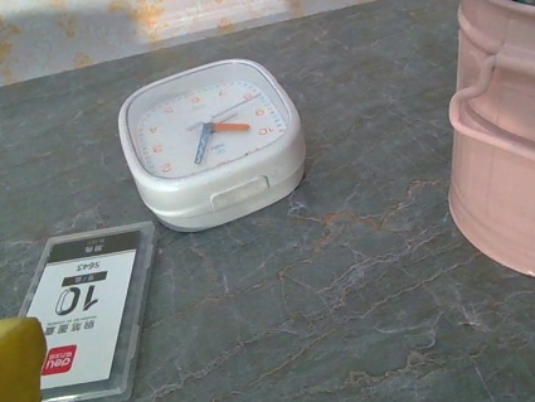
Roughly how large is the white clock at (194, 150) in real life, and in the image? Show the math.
True size ≈ 8.6 cm
Edge pixels: (132, 172), (297, 114)
Size in pixels = √((297 − 132)² + (172 − 114)²) = 175 px
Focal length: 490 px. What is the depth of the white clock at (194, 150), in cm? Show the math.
Distance from the camera = focal length × true size / size in pixels = 490 × 8.6 / 175 = 24.1 cm
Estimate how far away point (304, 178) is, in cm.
27.5
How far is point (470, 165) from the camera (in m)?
0.201
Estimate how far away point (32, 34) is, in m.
0.451
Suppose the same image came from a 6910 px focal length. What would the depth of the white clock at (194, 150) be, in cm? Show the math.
Distance from the camera = focal length × true size / size in pixels = 6910 × 8.6 / 175 = 339.6 cm
